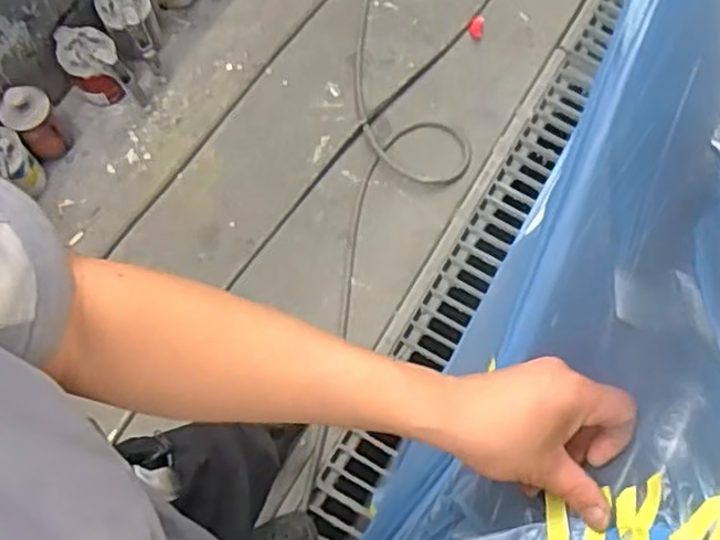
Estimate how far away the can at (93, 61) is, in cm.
163.0
